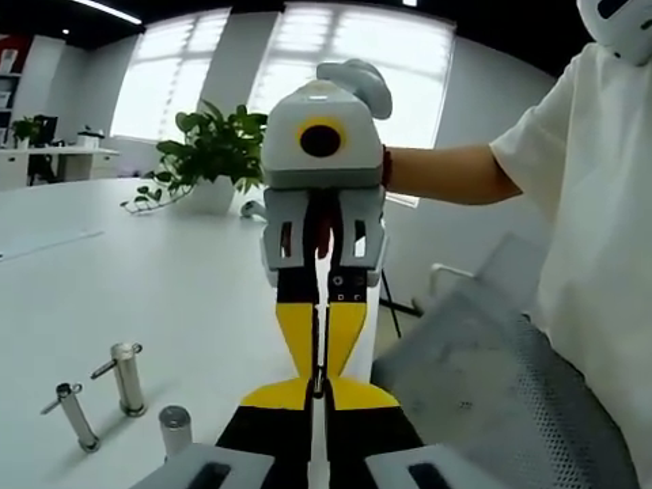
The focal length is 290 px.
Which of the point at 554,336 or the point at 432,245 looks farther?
the point at 432,245

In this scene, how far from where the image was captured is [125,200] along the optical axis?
0.741 m

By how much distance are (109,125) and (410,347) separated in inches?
178.71

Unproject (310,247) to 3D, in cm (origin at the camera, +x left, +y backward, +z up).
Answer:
(0.9, -17.5, -0.2)

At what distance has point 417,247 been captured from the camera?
2398mm

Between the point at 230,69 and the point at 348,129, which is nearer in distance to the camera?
the point at 348,129

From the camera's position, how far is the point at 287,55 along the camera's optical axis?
2336 mm

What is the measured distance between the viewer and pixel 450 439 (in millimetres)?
190

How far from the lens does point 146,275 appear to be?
0.382 m

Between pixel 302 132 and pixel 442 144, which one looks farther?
pixel 442 144

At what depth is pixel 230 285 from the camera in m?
0.442

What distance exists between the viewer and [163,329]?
0.935ft

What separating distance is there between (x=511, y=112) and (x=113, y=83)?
16.338ft

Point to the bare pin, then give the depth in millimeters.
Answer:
[175, 431], 121 millimeters

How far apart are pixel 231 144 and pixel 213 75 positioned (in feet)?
8.007

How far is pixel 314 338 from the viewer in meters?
0.144

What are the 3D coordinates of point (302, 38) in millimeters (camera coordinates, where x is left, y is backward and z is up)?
(210, -2275, 2013)

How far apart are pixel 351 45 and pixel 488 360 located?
2781mm
